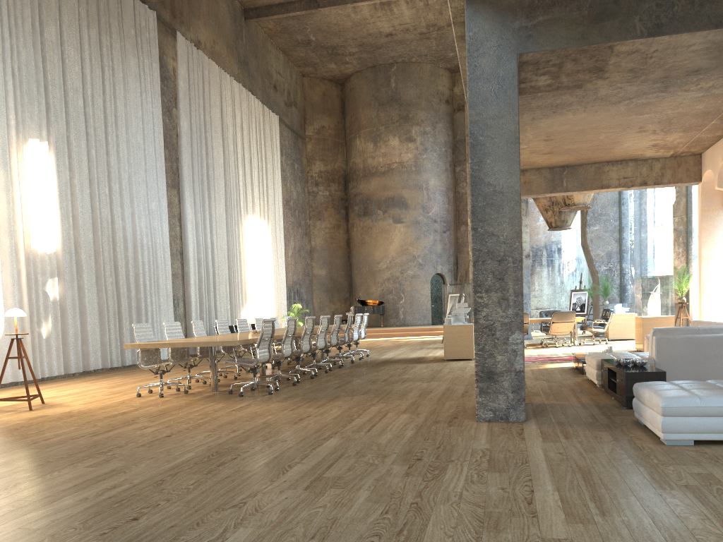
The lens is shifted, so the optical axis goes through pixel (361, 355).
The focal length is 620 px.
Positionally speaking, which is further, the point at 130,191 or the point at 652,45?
the point at 130,191

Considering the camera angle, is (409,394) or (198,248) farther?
(198,248)

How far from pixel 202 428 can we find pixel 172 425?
422mm

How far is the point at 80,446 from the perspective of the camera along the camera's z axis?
5.36 meters

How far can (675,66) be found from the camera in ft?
19.3

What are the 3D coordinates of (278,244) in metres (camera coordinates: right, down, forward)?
(-3.15, -4.19, 23.53)

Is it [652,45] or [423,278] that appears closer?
[652,45]

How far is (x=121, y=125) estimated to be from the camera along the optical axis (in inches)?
549

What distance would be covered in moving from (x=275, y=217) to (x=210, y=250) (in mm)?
5749

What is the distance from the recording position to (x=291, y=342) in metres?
9.60

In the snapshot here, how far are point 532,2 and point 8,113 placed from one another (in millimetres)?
9378

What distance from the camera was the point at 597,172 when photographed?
12.5 m

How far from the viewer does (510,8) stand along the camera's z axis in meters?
5.42

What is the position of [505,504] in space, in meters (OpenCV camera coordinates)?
(0.77, 0.80, 3.34)

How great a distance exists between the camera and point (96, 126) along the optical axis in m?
13.0

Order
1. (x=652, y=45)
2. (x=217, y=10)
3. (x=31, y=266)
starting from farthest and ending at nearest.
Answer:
1. (x=217, y=10)
2. (x=31, y=266)
3. (x=652, y=45)

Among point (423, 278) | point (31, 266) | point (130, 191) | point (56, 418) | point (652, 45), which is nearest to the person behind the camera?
point (652, 45)

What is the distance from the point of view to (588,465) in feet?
13.3

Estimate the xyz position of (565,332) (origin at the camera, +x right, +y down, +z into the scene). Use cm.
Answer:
(497, -54, 1514)

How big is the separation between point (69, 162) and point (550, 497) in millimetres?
12088

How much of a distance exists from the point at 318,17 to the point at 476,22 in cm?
1905

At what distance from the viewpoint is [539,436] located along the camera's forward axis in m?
5.02

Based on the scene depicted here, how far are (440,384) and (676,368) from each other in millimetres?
2964
